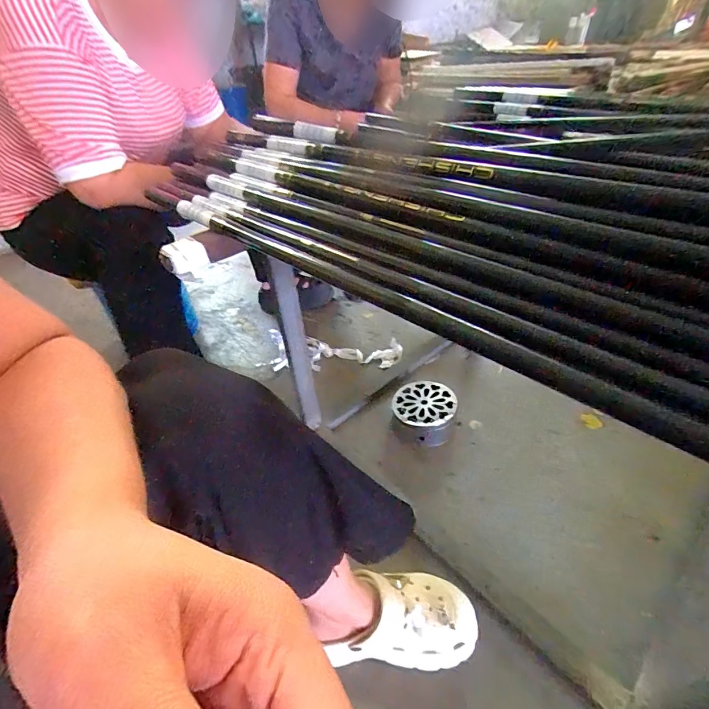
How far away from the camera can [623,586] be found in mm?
591

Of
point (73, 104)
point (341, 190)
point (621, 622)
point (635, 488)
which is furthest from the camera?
point (635, 488)

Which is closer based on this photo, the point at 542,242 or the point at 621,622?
the point at 542,242

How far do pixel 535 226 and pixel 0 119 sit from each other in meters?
0.879

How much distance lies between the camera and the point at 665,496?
69.4cm

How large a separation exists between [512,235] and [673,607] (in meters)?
0.615

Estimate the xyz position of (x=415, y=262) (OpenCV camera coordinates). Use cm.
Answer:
(5.0, -7.6, 32.3)

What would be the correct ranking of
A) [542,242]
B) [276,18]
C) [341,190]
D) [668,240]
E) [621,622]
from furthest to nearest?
[276,18], [621,622], [341,190], [542,242], [668,240]

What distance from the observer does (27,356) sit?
0.243 meters

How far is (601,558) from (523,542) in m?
0.118

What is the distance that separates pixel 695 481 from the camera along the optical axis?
27.58 inches

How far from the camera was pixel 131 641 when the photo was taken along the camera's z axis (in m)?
0.094

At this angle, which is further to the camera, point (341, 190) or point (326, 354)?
point (326, 354)

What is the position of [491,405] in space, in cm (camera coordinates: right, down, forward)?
(30.4, 11.4, 87.0)

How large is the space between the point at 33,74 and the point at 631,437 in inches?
47.03

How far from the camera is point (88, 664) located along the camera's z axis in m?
0.091

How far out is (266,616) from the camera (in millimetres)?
108

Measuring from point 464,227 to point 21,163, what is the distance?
32.86 inches

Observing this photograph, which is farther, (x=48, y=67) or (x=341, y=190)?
(x=48, y=67)

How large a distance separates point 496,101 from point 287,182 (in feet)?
1.889

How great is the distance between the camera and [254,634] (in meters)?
0.106

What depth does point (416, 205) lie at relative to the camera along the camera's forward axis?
1.152 feet

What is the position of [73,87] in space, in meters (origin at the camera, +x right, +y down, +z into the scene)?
(-0.441, -0.420, 0.619)
